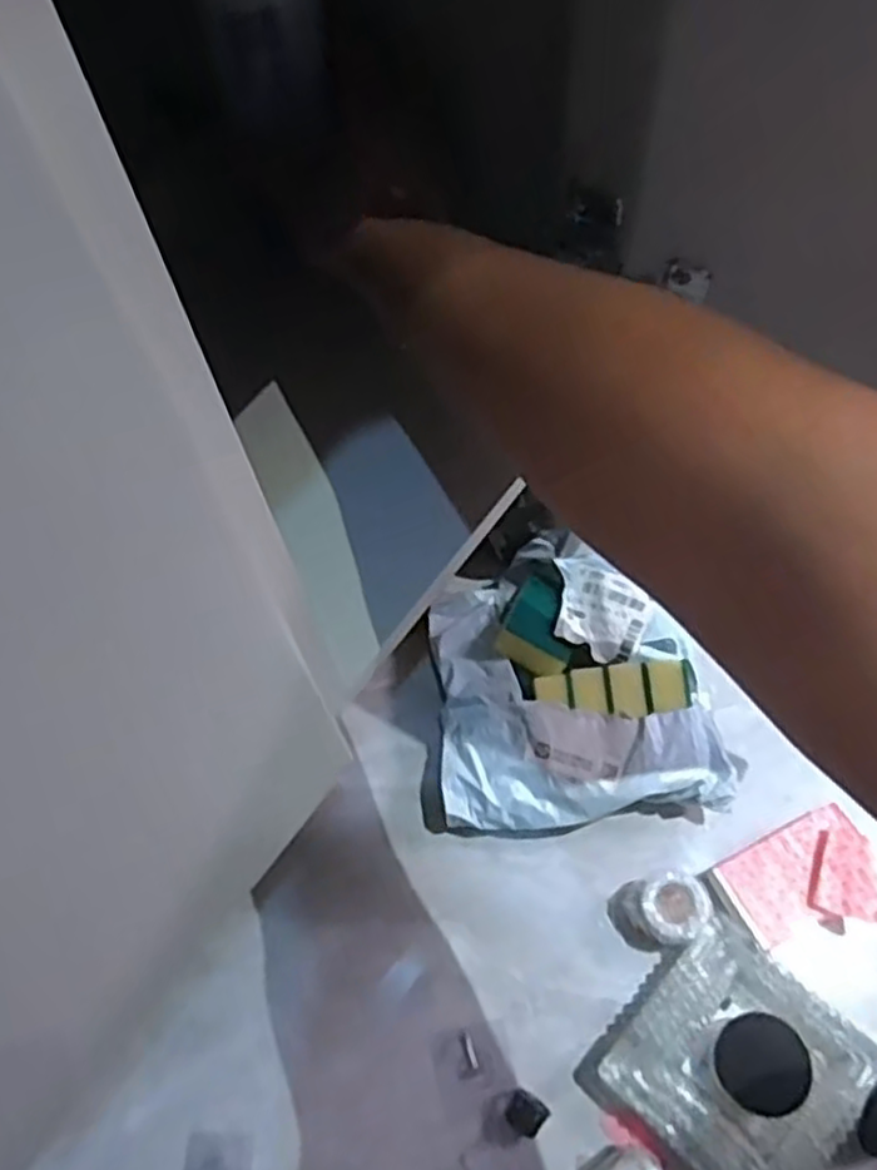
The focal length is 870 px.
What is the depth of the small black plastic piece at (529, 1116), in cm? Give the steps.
Edges: (507, 1101), (543, 1127)
Physical size ~ 3.2 cm
Size in the image = sqrt((543 - 507)**2 + (1127 - 1101)**2) = 44 px
Depth = focal length * physical size / size in the image = 870 * 3.2 / 44 = 63.3 cm
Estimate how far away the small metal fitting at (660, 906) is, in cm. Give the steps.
Edges: (607, 911), (714, 911)
Physical size ~ 8.3 cm
Size in the image = 714 - 607 = 107 px
Depth = focal length * physical size / size in the image = 870 * 8.3 / 107 = 67.5 cm
